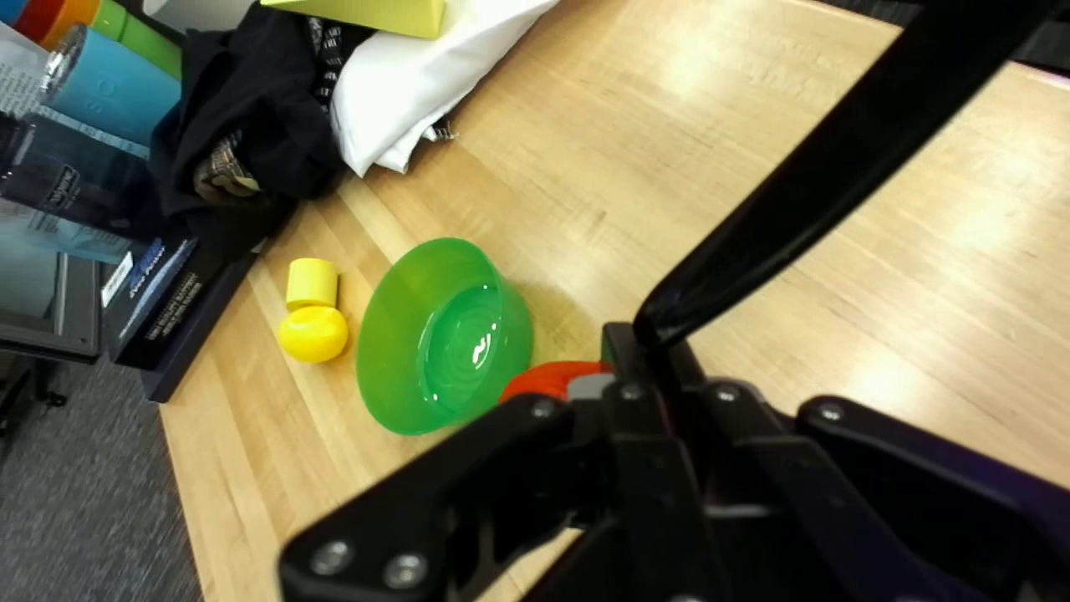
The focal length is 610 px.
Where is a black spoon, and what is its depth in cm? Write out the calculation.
Pixel: (827, 167)
Opposite edges: (808, 134), (871, 194)
Apparent size = √((871 - 808)² + (194 - 134)²) = 87 px
Real size ≈ 1.4 cm
Depth = focal length · real size / apparent size = 610 · 1.4 / 87 = 9.8 cm
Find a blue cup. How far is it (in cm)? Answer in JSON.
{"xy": [121, 88], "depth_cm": 57.6}
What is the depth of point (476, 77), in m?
0.462
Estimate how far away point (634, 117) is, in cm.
38.0
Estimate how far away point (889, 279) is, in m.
0.269
